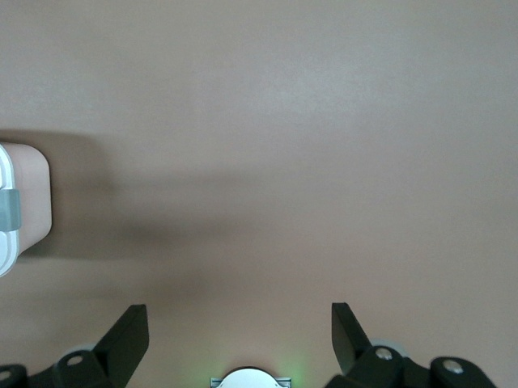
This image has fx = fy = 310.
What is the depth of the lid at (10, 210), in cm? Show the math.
Real span ≈ 17.8 cm
Edges: (10, 160), (10, 268)
Span in the image = 268 - 160 = 108 px
Distance = focal length * real span / span in the image = 310 * 17.8 / 108 = 51.1 cm
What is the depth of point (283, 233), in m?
0.64
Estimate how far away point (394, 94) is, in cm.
57.9
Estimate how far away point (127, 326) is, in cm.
13.0
